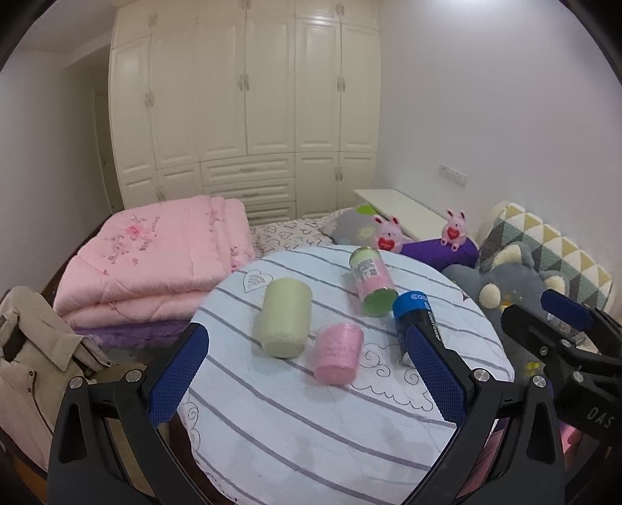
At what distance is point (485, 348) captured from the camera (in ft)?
1.011

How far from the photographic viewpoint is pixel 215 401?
0.849ft

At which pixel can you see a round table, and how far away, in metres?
[296, 427], 0.236 metres

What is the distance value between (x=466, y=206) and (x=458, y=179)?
0.177m

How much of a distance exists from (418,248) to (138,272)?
1.069 metres

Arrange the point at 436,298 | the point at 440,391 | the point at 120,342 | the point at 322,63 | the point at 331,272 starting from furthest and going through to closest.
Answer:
the point at 322,63, the point at 120,342, the point at 331,272, the point at 436,298, the point at 440,391

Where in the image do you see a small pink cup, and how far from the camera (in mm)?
[338, 359], 272 mm

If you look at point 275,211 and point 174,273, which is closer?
point 174,273

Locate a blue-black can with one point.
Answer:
(416,321)

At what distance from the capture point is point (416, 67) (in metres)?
1.214

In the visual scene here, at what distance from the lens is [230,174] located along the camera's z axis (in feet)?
6.054

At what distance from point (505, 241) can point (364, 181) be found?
1.588 m

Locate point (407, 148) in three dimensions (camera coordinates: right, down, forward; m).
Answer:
(0.795, -0.839, 1.630)

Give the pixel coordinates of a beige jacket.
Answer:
(30, 357)

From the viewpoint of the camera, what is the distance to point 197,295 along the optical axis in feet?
2.645

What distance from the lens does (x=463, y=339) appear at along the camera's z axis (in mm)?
332

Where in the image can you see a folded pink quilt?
[155,264]

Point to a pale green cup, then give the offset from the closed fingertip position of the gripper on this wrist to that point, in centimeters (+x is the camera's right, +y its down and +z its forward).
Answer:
(282, 323), offset (-3.1, 5.7, 18.7)

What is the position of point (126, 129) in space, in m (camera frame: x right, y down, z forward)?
(-1.484, -1.052, 1.362)

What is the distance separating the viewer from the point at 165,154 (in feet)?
5.237

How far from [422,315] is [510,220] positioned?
877 millimetres

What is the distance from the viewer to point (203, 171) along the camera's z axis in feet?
5.792

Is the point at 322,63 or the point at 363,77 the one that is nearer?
the point at 322,63
